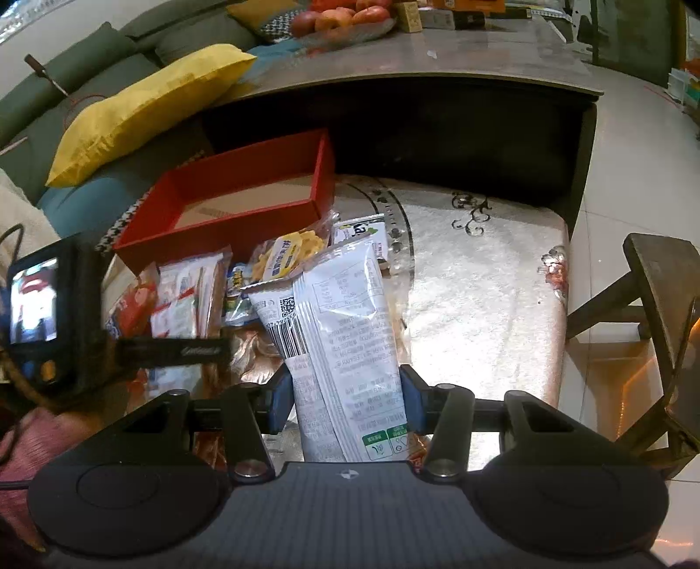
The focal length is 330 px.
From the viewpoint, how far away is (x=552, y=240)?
29.4cm

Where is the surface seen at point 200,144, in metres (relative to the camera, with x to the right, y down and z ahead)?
(-0.284, -0.290, 0.528)

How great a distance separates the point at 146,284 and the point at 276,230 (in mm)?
160

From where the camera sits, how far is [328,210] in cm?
36.6

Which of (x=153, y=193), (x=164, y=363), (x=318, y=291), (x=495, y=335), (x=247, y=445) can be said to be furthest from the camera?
(x=153, y=193)

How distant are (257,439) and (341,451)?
6.2 centimetres

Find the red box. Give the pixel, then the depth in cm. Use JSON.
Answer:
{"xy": [245, 193], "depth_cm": 47.0}

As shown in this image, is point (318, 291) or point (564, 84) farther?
point (564, 84)

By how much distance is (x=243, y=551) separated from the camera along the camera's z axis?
3.5cm

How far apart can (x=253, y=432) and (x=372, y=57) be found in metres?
0.483

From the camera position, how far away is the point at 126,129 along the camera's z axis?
1.185ft

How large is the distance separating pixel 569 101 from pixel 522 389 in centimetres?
27.7

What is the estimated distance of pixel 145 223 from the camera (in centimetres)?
40.6

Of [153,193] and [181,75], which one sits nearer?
[181,75]

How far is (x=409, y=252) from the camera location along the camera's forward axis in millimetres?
327

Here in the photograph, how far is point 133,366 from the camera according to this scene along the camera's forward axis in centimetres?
17.4

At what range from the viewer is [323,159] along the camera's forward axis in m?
0.360

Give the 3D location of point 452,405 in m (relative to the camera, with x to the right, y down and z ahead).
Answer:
(0.029, 0.031, 0.085)
